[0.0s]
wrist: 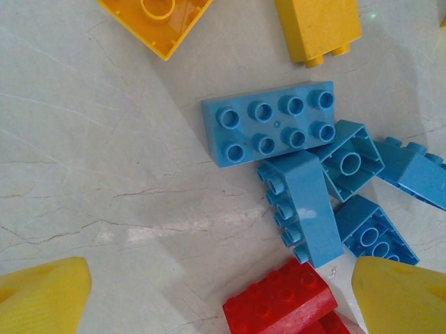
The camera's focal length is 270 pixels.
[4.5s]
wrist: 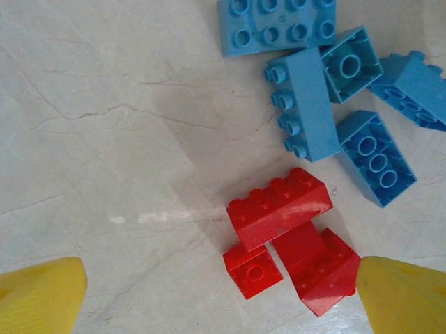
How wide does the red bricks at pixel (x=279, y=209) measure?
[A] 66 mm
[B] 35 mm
[B] 35 mm
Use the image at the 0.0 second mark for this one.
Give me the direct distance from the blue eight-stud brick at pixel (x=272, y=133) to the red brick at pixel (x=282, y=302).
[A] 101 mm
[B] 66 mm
[A] 101 mm
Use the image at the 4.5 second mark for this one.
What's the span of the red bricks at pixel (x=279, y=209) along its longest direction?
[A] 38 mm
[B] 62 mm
[B] 62 mm
